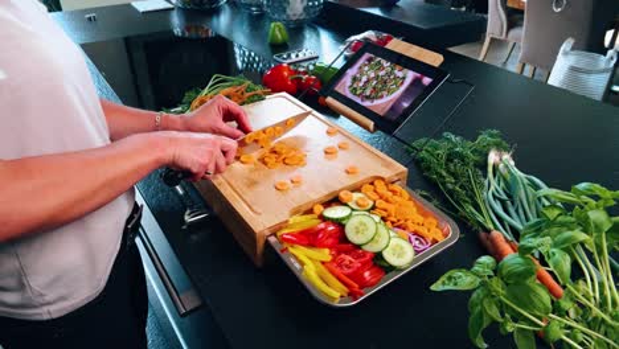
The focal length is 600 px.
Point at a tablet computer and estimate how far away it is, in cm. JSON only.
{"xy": [384, 85], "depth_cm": 124.6}
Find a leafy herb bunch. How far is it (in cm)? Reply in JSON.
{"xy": [460, 171], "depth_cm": 119.9}
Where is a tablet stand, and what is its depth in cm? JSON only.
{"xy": [413, 54], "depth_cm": 125.4}
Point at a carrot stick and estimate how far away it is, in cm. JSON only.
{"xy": [538, 272], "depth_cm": 92.4}
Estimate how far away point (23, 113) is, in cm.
86.7
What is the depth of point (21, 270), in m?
0.93
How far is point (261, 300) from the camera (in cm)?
97.2
